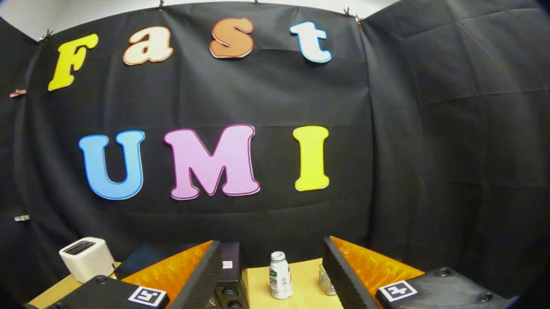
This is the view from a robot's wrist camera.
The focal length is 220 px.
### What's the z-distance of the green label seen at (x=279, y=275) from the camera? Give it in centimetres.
approximately 53.7cm

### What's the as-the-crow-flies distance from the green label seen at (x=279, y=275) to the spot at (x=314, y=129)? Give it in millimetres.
approximately 727mm

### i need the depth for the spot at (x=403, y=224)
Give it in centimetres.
approximately 91.5cm

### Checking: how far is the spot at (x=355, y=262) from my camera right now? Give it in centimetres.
approximately 10.4cm

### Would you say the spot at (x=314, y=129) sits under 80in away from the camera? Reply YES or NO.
YES

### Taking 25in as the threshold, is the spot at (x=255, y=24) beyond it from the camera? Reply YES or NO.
YES

